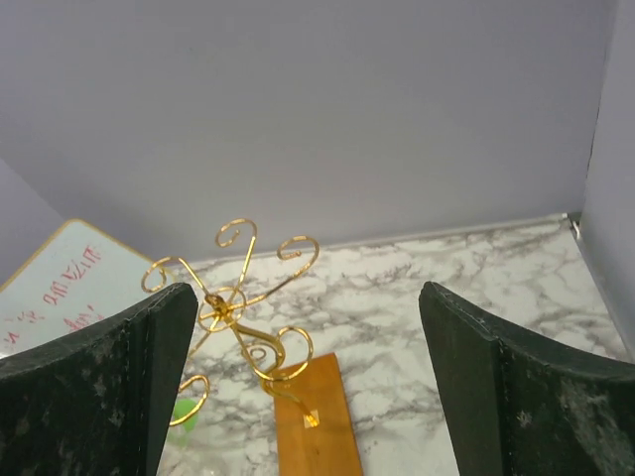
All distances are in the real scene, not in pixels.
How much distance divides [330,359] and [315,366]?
0.100 feet

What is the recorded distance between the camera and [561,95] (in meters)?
0.635

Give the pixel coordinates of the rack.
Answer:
[239,308]

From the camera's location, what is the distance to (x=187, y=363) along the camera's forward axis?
797 mm

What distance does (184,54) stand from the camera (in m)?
0.653

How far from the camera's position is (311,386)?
0.658 metres

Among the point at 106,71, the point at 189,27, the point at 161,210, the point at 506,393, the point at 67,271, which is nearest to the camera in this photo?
the point at 506,393

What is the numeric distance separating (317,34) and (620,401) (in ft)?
2.164

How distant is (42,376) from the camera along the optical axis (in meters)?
0.068

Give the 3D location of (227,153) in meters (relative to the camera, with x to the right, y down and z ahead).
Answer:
(-0.188, -0.178, 0.788)

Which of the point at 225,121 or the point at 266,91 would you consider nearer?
the point at 266,91

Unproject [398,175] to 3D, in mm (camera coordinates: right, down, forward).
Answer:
(156, -132, 781)

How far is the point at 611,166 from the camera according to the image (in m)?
0.631

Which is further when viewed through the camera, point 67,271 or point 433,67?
point 67,271

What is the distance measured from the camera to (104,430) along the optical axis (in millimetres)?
87

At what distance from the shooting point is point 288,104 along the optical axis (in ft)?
2.293

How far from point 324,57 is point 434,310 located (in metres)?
0.600
